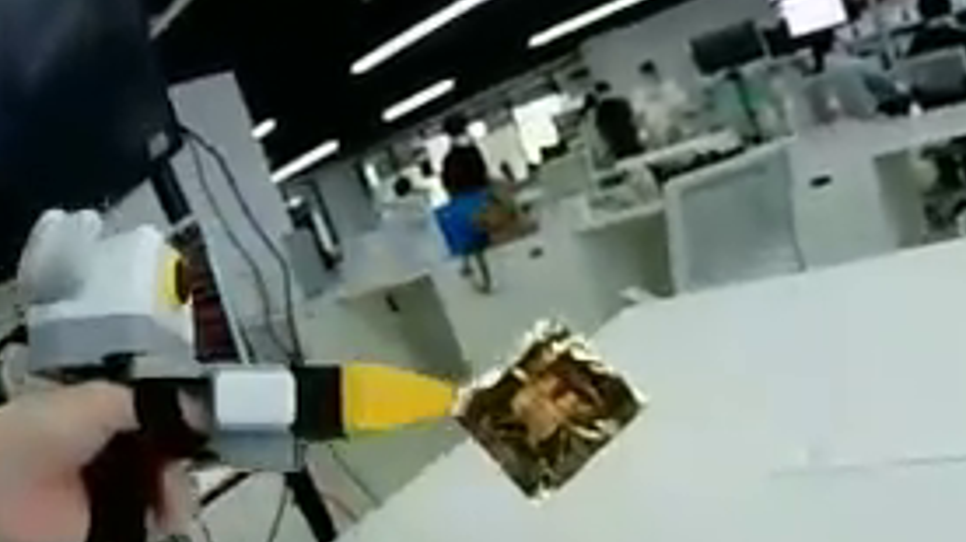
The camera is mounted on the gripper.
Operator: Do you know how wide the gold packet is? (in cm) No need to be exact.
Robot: 6 centimeters.
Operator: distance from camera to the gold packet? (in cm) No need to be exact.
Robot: 30 centimeters.
